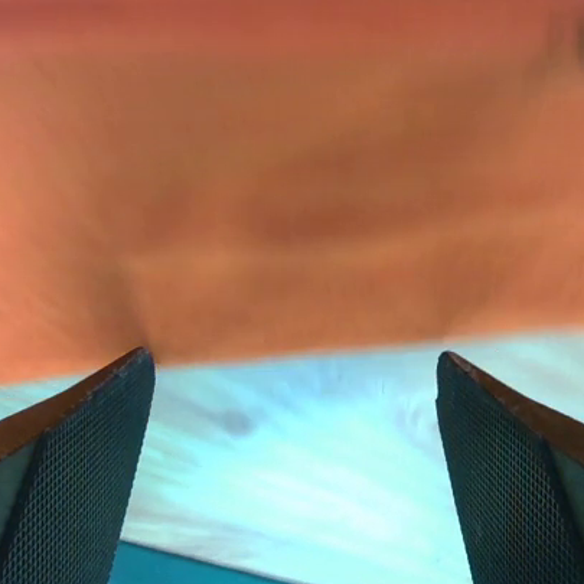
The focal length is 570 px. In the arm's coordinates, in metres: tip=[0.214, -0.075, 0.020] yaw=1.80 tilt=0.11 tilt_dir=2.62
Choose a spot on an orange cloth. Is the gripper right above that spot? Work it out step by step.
Orange cloth: at (192, 146)
Going straight down, the gripper lands at: (289, 326)
Gap right in the image: about -0.020 m
Gap up in the image: about 0.059 m
Image right, in the arm's axes = (cos(yaw), sin(yaw)) = (cos(1.80), sin(1.80)) = (-0.227, 0.974)
Image up, in the arm's axes = (-sin(yaw), cos(yaw)) = (-0.974, -0.227)
Move = gap right * image right + gap up * image up = -0.020 * (-0.227, 0.974) + 0.059 * (-0.974, -0.227) = (-0.053, -0.033) m
Target = tip + move = (0.214, -0.075) + (-0.053, -0.033) = (0.161, -0.108) m
Distance to move = sqrt((-0.053)^2 + (-0.033)^2) = 0.062 m
Lined up (within 0.02 m)? 0.062 >= 0.02, so no
